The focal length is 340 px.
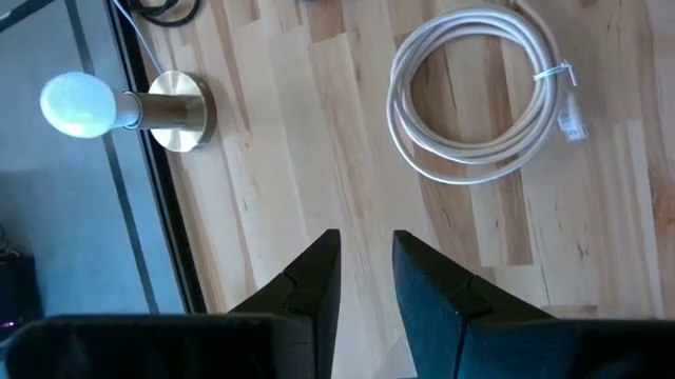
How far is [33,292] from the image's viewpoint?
2153mm

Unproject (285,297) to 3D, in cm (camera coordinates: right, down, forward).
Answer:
(-1.0, 2.0, 6.4)

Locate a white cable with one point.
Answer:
[476,100]

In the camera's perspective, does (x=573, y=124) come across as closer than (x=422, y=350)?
No

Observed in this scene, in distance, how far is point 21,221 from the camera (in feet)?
6.977

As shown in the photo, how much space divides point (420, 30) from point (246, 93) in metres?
0.203

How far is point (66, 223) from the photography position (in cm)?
196.6

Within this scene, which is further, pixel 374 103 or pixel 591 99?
pixel 374 103

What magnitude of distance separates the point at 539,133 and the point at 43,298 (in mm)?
2909

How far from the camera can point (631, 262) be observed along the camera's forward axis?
280mm

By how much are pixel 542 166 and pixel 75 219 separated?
2360 mm

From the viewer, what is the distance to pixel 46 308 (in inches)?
85.98

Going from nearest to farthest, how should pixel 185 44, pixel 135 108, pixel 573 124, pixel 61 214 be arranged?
pixel 573 124, pixel 135 108, pixel 185 44, pixel 61 214

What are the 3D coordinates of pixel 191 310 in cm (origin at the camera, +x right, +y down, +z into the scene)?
(-20.1, 15.9, 45.9)

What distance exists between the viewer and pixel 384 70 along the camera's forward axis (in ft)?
1.076

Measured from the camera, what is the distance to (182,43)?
0.410m

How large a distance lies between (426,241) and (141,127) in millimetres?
324

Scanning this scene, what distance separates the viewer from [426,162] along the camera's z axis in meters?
0.328
